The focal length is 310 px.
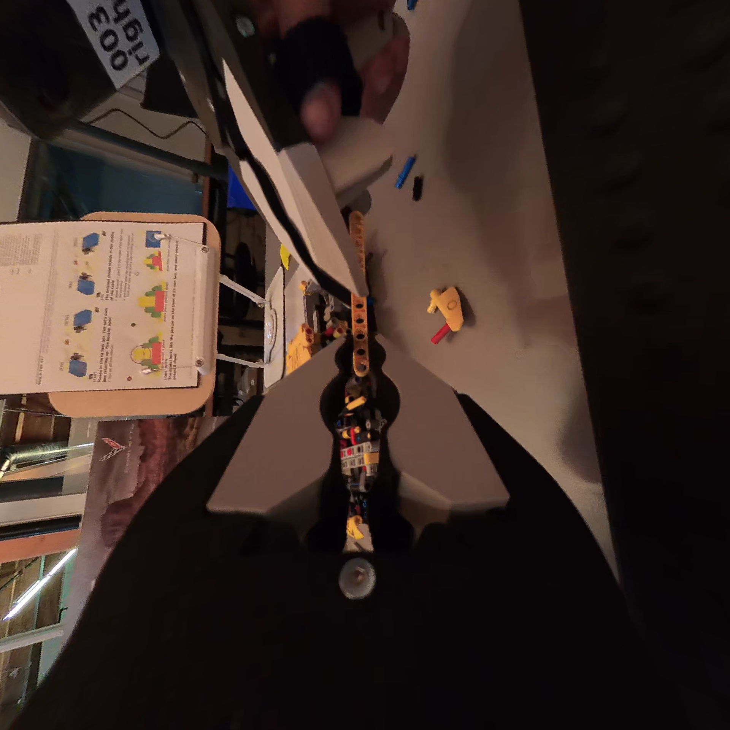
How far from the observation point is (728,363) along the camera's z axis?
0.264 feet

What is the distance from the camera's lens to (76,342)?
47.7 centimetres

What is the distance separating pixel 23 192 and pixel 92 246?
4273 mm

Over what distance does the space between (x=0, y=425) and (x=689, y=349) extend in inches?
229.45

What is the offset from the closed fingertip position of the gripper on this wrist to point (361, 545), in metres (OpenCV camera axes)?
(-0.003, 0.180, 0.130)

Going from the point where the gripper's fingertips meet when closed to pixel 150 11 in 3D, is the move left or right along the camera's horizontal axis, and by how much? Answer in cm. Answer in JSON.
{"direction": "left", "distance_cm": 9.8}

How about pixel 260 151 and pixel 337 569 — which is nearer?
pixel 337 569

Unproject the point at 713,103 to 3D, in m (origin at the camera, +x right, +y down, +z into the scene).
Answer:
(0.097, -0.072, 0.085)

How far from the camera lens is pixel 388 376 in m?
0.104

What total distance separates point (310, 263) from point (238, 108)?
0.219 ft

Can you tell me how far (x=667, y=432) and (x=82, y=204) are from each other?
5381 mm

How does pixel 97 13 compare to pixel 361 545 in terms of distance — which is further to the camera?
pixel 361 545

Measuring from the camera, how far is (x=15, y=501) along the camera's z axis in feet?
10.244

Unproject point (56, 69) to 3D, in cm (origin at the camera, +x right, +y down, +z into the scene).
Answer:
(-12.6, -12.1, 12.5)

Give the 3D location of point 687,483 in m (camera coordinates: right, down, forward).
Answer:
(0.090, 0.033, 0.086)

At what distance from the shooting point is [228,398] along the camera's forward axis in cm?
205.3

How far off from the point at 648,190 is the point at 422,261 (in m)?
0.138

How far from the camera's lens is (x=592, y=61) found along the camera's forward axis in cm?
11.3

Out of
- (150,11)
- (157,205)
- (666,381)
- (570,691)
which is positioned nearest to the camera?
(570,691)

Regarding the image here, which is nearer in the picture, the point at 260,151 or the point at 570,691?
the point at 570,691

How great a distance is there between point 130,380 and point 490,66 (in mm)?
564

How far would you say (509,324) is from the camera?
0.526ft

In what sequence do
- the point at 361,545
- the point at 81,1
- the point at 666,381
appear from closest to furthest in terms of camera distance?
the point at 666,381
the point at 81,1
the point at 361,545

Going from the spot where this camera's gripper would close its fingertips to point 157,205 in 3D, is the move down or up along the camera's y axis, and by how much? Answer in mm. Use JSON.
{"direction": "up", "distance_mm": 2062}

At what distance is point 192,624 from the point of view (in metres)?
0.045

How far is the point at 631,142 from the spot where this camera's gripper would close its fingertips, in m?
0.118

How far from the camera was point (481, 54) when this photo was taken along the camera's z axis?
18.5cm
